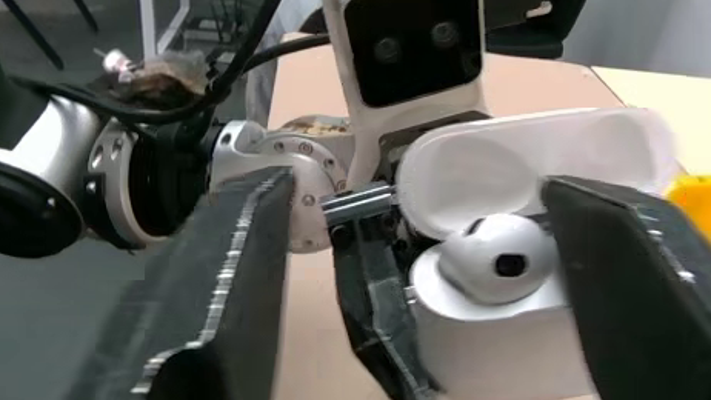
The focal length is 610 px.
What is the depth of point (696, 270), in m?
0.07
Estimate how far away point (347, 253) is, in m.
0.16
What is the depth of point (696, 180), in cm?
39.5
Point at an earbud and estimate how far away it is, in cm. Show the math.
Location: (499, 260)
Endpoints: (465, 294), (531, 221)
Apparent span = sqrt((531 - 465)^2 + (294 - 221)^2) = 98 px
Physical span ≈ 1.8 cm
Distance = focal length * physical span / apparent span = 610 * 1.8 / 98 = 11.2 cm
